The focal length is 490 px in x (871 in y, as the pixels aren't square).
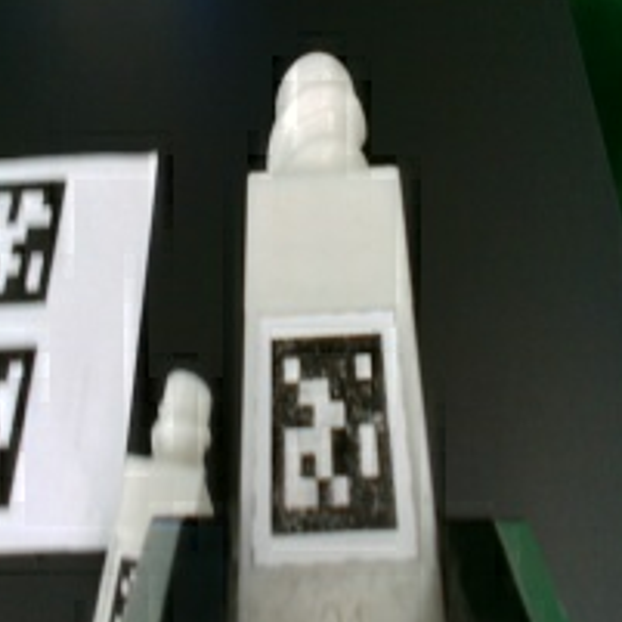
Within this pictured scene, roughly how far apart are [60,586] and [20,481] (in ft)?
0.120

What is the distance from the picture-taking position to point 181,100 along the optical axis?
29.5cm

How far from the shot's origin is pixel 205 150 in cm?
28.3

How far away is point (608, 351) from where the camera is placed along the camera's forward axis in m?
0.242

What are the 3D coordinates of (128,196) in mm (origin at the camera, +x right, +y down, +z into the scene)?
(-102, -36, 272)

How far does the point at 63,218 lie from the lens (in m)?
0.266

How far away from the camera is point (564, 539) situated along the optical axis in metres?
0.213

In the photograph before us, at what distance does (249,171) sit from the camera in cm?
27.8

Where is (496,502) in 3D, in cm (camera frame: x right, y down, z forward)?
(8.2, 4.7, 21.8)

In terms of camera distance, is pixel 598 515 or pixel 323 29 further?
pixel 323 29

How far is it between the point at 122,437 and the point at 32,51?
0.576ft

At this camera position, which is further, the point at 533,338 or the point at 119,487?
the point at 533,338

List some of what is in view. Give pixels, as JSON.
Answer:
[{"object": "leg", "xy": [329, 329]}]

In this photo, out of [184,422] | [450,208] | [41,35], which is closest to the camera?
[184,422]

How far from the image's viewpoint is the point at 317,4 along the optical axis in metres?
0.323

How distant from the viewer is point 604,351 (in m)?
0.242

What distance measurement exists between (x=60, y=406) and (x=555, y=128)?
0.919ft
